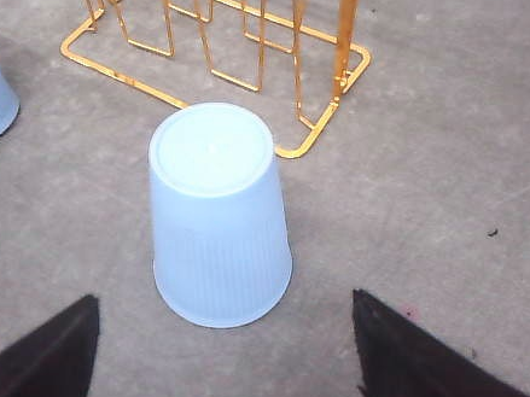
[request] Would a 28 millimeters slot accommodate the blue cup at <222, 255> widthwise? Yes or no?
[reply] no
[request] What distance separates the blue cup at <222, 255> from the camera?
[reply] 25.8 centimeters, roughly.
